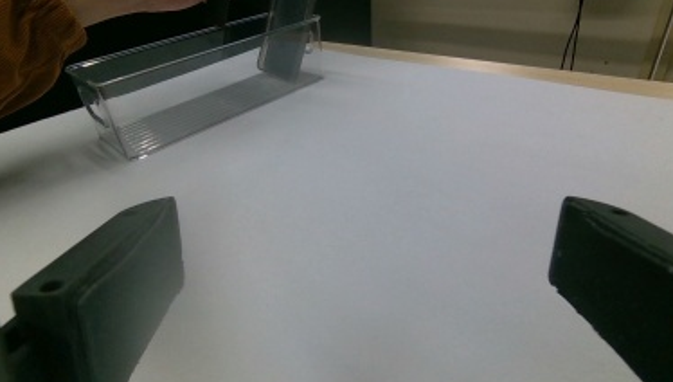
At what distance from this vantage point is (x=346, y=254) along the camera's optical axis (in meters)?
0.223

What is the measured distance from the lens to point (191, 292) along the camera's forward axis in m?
0.212

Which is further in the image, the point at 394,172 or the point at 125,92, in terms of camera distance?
the point at 125,92

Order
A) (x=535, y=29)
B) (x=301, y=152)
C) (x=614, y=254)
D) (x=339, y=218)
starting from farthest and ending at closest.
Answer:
(x=535, y=29) → (x=301, y=152) → (x=339, y=218) → (x=614, y=254)

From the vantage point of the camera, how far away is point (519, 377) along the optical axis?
0.509 ft

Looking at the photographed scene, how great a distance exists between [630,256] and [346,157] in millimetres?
249

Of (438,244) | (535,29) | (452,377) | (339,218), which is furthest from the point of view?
(535,29)

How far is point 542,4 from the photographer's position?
1315mm

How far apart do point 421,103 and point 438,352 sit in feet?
0.889

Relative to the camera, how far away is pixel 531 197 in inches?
9.70

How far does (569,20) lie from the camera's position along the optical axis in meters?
1.292

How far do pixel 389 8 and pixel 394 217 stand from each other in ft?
5.410

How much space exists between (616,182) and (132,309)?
11.02 inches

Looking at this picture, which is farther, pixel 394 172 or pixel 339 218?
pixel 394 172

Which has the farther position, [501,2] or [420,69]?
[501,2]

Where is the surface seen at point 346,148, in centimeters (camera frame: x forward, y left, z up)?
(32.6, -0.8, 3.5)

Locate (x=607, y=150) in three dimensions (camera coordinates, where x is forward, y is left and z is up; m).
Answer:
(0.281, -0.194, 0.029)

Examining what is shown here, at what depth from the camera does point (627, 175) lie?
0.253 meters

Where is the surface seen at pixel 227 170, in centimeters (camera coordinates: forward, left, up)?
(31.7, 8.9, 1.7)

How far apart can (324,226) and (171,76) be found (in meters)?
0.223

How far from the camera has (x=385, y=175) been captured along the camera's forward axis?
285 millimetres

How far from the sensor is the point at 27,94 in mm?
319

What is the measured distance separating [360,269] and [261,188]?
11.2 centimetres
